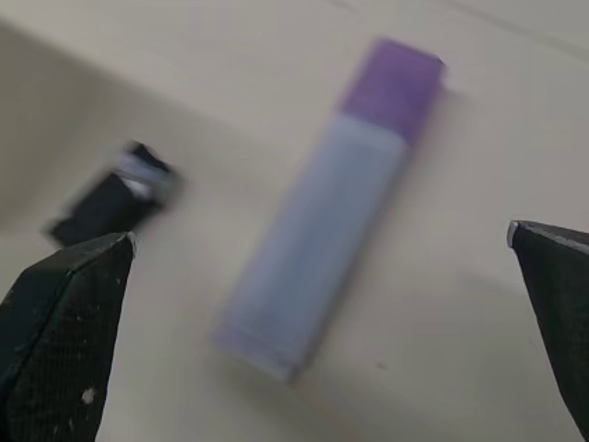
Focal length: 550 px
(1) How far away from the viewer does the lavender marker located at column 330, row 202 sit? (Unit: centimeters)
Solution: 16.2
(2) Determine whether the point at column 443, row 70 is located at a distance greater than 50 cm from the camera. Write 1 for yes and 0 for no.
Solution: 0
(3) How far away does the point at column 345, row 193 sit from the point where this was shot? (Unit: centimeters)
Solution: 16.3
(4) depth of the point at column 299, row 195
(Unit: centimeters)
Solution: 16.6
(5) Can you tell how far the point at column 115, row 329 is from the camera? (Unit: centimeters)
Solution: 9.2
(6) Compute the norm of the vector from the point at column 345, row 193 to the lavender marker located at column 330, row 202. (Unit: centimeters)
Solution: 0.6
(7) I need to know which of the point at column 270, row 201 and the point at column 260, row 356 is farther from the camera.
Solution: point at column 270, row 201
